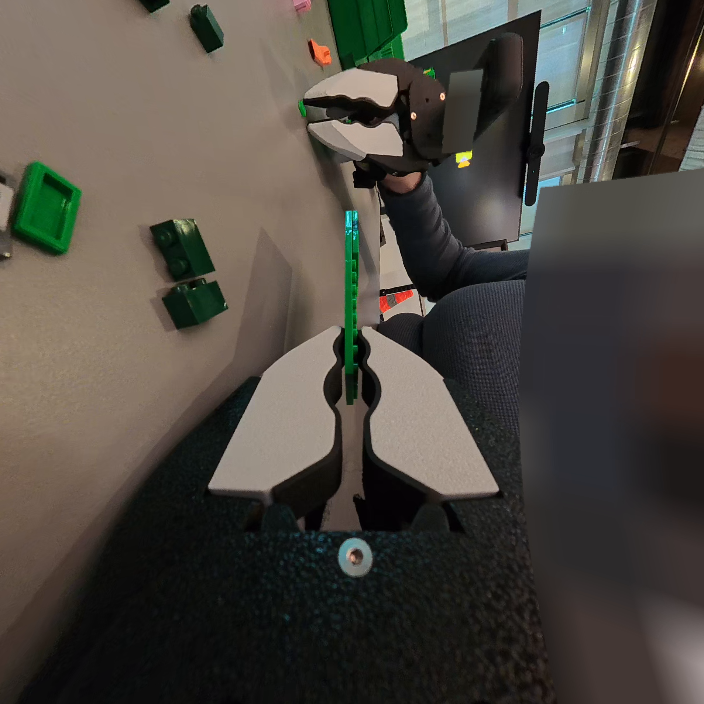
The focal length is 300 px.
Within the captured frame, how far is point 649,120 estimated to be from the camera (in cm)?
301.6

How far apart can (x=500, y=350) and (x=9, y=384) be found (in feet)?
1.079

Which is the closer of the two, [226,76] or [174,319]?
[174,319]

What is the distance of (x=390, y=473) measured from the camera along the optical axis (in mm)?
68

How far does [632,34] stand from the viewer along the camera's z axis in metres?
2.465

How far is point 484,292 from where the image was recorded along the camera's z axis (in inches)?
14.31

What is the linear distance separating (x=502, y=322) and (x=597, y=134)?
4.215 metres

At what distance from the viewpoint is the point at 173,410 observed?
81 mm

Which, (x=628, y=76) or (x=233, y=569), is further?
(x=628, y=76)

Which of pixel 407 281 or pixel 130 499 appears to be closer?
pixel 130 499

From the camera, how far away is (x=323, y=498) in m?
0.074

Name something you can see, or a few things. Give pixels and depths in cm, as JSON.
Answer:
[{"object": "green box", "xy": [365, 27], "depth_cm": 53.1}, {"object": "bright green flat plate", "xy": [351, 272], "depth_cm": 13.5}, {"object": "dark green brick", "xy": [206, 27], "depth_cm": 11.9}]

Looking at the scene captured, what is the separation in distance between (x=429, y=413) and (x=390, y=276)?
4.702 metres

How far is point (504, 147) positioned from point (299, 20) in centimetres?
307.4

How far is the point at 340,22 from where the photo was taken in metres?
0.538

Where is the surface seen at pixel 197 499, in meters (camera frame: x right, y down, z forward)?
(-0.032, 0.031, 0.062)

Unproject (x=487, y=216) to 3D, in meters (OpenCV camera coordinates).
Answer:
(1.391, -1.373, 3.018)

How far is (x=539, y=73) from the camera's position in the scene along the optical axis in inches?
127.88
